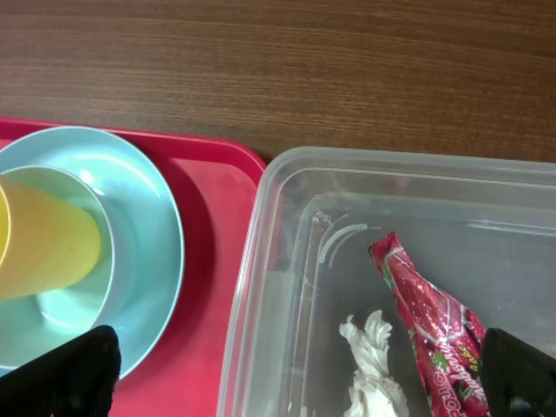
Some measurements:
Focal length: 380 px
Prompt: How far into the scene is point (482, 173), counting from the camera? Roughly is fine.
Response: I'd say 14cm.

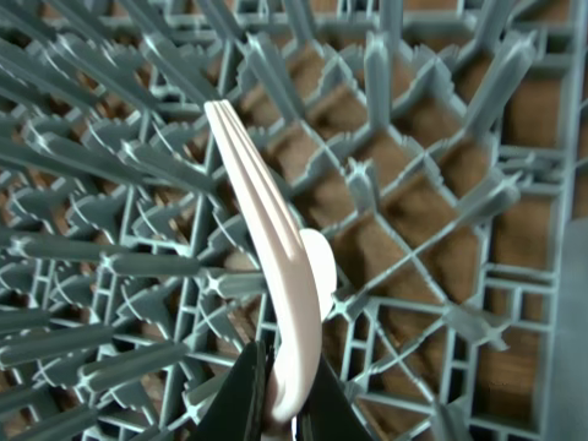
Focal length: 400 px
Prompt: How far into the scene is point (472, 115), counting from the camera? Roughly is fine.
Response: I'd say 20cm.

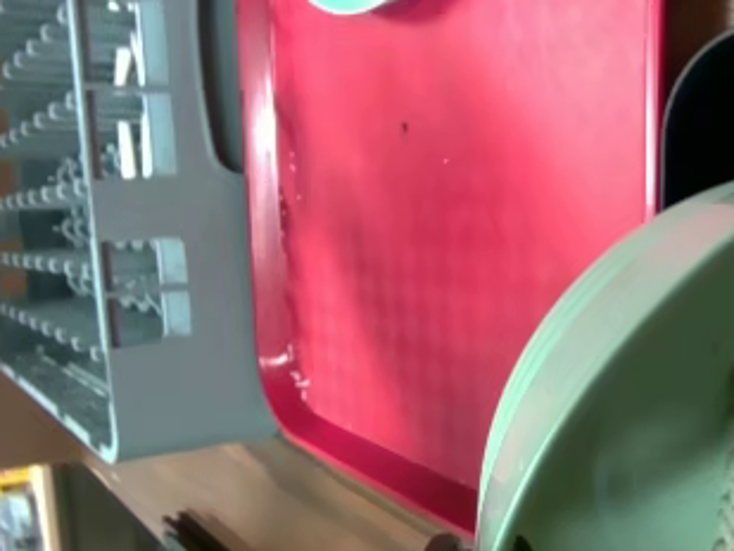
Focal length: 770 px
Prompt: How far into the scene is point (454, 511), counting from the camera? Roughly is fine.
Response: I'd say 33cm.

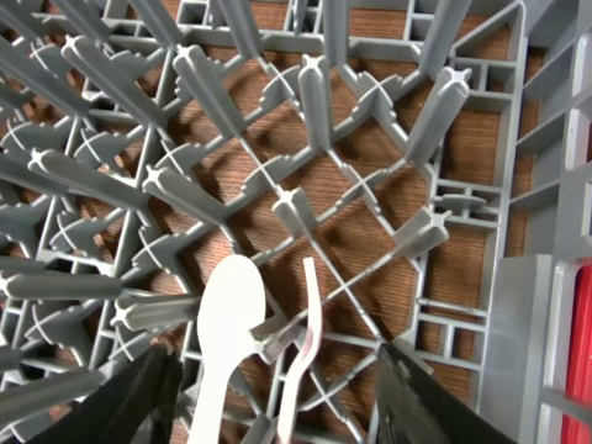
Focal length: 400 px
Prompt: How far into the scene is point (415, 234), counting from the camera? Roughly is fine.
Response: I'd say 15cm.

